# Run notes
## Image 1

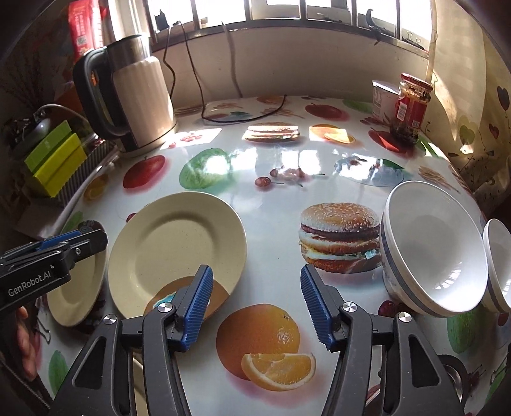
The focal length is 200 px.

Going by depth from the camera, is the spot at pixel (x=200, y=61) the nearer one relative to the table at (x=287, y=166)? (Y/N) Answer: N.
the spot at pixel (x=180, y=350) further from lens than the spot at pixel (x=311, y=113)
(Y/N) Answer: N.
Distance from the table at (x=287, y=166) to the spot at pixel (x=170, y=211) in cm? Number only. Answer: 15.5
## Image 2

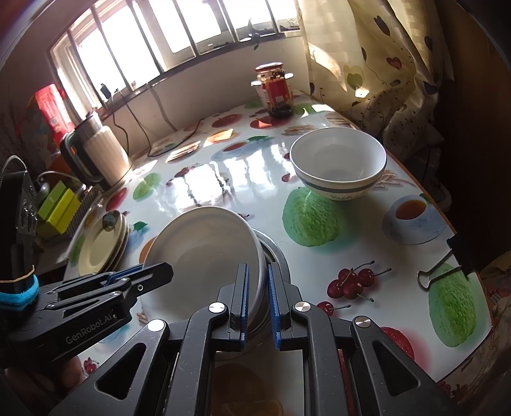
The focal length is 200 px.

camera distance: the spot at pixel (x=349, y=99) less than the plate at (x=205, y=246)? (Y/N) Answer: N.
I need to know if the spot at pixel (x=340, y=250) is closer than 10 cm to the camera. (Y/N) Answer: N.
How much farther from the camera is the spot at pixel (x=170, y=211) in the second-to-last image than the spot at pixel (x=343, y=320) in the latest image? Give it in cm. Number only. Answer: 13.0
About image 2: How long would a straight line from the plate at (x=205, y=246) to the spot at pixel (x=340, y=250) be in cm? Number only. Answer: 13.2
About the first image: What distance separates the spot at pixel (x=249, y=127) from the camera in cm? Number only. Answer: 32.8
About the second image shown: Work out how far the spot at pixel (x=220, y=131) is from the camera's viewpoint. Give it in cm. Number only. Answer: 47.2
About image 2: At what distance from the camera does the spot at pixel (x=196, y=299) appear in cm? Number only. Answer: 15.0
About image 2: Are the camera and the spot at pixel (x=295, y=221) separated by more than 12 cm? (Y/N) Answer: Y.
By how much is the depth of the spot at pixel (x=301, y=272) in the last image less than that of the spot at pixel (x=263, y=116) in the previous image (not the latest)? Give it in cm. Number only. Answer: 17.1
